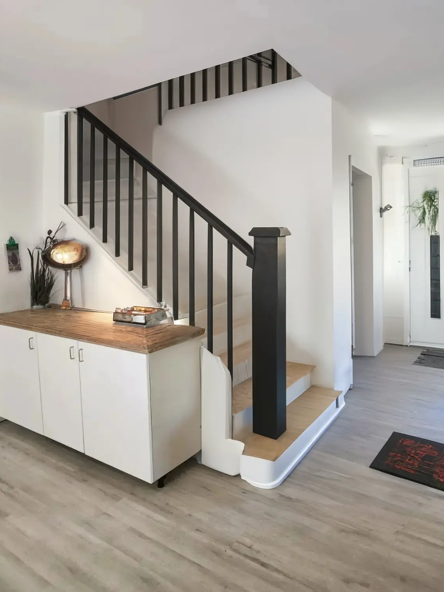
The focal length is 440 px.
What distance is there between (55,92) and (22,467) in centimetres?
241

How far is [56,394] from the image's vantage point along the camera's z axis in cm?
274

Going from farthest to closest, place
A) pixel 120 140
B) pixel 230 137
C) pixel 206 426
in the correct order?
1. pixel 230 137
2. pixel 120 140
3. pixel 206 426

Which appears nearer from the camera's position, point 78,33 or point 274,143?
point 78,33

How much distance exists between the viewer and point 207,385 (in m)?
2.54

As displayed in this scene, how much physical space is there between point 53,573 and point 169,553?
471 mm

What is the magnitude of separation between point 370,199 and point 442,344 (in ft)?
6.61

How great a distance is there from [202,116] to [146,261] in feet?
5.38

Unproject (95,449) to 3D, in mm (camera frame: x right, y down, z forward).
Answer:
(-727, 882, 2543)

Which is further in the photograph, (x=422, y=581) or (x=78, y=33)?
(x=78, y=33)

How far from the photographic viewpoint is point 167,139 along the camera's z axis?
432cm

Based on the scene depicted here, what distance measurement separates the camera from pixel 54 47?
7.67 ft

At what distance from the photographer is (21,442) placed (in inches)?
119

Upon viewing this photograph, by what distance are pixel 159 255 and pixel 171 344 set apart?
87 cm

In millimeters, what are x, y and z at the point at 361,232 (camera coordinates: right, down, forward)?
(1559, -711, 4936)

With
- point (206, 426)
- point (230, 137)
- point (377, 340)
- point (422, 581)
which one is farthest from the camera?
point (377, 340)

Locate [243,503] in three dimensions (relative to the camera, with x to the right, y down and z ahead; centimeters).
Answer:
(11, 106, 225)

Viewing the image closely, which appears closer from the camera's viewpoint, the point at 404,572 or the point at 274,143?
the point at 404,572

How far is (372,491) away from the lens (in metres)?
2.35

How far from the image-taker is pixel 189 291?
3449mm

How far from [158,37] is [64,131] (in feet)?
4.96

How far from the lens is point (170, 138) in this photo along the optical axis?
4.29m

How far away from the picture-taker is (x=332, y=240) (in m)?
3.39
